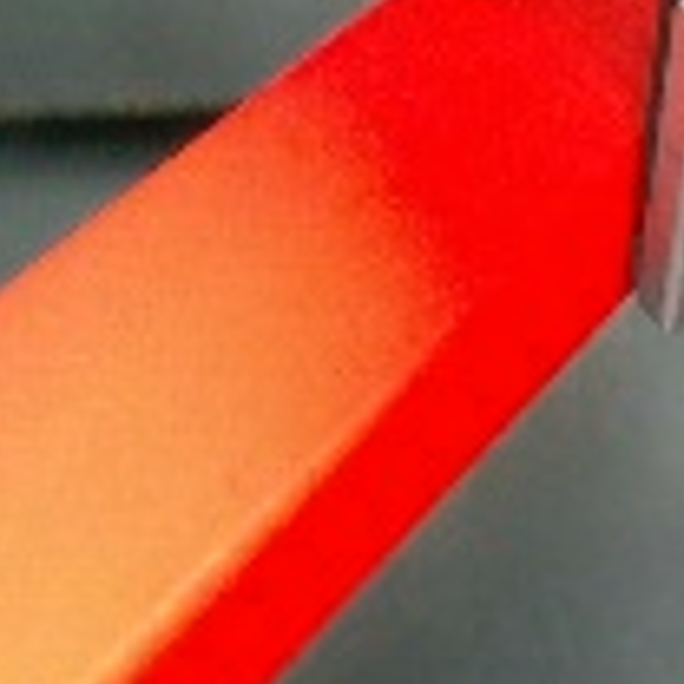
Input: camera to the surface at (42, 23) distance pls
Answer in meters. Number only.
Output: 0.271
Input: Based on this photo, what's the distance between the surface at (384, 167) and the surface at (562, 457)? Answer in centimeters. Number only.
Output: 9.8
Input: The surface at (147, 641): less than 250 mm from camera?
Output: Yes
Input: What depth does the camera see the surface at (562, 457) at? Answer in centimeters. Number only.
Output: 22.3
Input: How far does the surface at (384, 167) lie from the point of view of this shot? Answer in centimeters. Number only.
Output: 14.3
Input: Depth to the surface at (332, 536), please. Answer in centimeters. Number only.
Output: 12.9
